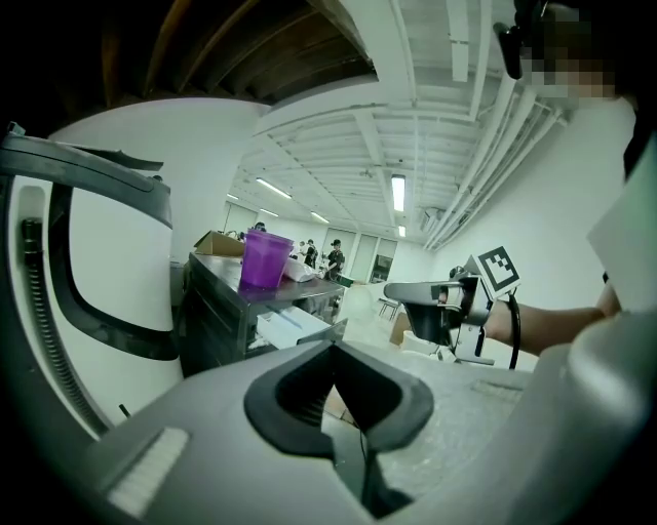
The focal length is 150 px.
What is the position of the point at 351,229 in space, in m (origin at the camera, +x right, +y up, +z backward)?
(0.657, 1.059, -4.643)

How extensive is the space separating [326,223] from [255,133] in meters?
3.175

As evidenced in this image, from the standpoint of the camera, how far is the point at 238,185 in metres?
3.678

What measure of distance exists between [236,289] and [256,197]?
4.657m

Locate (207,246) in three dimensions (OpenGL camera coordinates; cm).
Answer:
(-83.1, 11.7, -89.5)

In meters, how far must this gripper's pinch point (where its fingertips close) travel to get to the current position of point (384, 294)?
0.141

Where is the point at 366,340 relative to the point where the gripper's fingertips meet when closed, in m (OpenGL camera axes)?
(0.618, -1.260, -2.328)

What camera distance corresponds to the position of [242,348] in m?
0.325

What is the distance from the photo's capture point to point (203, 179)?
1101mm

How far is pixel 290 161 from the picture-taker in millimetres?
2632

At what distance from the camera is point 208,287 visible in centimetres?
42.2

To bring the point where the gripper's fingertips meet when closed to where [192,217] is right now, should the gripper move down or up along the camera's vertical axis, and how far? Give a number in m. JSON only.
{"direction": "up", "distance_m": 0.483}

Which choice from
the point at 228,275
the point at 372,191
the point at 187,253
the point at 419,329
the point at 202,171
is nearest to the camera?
the point at 419,329

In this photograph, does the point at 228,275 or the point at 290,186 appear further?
the point at 290,186

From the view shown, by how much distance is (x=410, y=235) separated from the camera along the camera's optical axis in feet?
13.182

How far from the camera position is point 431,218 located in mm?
2881

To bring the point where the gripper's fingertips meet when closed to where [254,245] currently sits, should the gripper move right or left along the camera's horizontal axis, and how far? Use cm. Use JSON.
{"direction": "left", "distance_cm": 23.3}

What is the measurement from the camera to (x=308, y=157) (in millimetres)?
2470

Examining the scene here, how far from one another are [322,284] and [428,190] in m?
2.711

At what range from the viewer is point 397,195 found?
2.267 m

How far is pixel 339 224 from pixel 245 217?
9.628 feet

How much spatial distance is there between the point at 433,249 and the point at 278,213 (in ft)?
15.027

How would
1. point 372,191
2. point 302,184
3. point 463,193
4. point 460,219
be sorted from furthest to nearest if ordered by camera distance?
point 302,184 → point 372,191 → point 460,219 → point 463,193

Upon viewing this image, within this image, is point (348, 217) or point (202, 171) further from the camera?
point (348, 217)

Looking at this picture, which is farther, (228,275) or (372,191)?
(372,191)

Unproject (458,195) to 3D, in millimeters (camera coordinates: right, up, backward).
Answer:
(1659, 889, -1575)

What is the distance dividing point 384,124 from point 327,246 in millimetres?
3632
